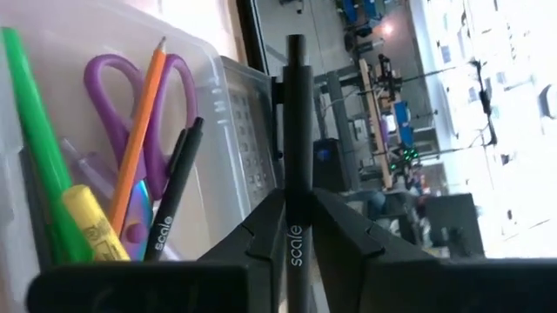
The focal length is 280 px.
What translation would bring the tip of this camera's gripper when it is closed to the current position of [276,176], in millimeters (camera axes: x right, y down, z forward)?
(-11, 6, 223)

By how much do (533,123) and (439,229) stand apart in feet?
6.03

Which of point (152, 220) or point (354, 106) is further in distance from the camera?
point (354, 106)

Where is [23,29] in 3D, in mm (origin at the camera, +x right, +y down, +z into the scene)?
(-110, -55, 123)

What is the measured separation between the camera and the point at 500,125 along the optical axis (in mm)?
3270

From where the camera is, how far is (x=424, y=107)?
3658 mm

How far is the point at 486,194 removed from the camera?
3.31m

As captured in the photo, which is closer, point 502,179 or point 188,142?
point 188,142

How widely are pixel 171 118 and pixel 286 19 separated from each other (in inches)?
133.75

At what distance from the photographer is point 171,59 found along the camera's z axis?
18.4 centimetres

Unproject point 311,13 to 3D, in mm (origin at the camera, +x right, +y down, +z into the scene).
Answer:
(507, -2095, 4157)

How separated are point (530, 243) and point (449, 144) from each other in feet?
4.35

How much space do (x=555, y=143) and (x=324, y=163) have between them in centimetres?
268.2

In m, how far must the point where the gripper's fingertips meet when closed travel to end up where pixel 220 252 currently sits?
0.05

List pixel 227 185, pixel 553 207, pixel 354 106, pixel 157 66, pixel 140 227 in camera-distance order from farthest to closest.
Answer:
pixel 553 207 > pixel 354 106 > pixel 227 185 > pixel 157 66 > pixel 140 227

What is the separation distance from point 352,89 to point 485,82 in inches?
65.70

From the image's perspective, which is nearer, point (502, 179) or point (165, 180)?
point (165, 180)

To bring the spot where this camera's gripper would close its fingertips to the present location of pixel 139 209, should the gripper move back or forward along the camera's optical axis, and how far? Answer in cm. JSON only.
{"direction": "forward", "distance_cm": 3.3}

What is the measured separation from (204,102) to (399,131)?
321.4 centimetres

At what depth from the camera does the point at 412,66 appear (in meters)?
3.81

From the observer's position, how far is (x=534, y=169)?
3.10m

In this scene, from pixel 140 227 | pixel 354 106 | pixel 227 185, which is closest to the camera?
pixel 140 227

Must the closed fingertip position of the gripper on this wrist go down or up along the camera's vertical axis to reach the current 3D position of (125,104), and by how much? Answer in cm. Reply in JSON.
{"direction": "up", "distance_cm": 4.7}

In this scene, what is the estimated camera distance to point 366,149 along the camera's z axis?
9.108 feet

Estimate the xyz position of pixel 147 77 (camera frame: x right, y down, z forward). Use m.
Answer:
(-0.073, -0.044, 0.160)

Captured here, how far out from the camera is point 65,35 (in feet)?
0.45

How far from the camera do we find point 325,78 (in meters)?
2.75
